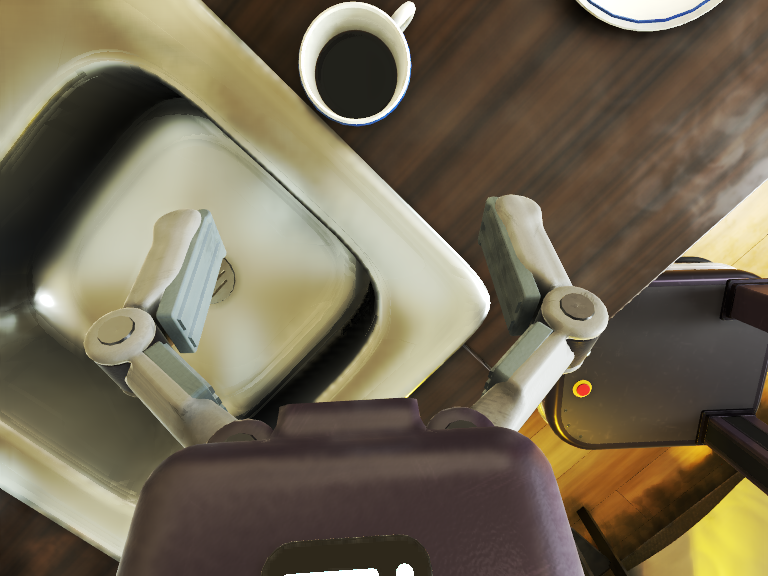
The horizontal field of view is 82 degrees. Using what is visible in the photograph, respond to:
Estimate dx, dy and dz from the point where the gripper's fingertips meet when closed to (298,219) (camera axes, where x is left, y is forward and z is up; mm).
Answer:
(88, 379, 60)

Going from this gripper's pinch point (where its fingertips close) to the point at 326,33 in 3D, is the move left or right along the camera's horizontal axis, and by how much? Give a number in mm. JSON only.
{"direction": "left", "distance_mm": 28}

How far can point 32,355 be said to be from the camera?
45.8 centimetres

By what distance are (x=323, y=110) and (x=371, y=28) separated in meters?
0.067

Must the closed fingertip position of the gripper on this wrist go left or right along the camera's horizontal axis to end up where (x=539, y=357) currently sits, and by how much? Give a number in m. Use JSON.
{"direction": "right", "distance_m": 0.038}

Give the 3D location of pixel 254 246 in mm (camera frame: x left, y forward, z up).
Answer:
(149, 505, 48)

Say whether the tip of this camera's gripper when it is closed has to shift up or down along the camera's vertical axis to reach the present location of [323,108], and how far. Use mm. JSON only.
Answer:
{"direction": "up", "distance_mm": 94}

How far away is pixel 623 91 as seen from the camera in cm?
33.3

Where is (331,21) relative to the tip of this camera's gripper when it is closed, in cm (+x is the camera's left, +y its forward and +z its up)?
(2.4, 15.4, 14.7)

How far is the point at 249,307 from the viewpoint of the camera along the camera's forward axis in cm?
52.5

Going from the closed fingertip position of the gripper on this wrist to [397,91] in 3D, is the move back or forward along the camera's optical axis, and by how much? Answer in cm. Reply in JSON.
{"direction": "forward", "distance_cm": 16.7}

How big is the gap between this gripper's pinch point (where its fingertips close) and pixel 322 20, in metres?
0.205

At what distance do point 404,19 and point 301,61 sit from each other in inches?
2.70

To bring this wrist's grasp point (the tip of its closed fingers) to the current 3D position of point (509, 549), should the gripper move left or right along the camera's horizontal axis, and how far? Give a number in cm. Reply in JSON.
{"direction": "right", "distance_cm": 2.3}

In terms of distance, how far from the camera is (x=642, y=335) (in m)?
1.078

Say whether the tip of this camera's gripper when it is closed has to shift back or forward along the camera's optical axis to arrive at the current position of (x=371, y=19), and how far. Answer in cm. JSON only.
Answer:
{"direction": "forward", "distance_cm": 15.5}

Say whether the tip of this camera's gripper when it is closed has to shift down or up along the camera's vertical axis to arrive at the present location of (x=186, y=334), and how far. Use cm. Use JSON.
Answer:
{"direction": "down", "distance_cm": 2.8}

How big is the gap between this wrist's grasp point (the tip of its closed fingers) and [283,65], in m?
0.256

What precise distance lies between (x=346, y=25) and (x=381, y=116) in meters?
0.067

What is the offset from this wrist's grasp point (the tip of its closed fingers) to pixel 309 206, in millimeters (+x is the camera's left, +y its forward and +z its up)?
(50, 229, 47)
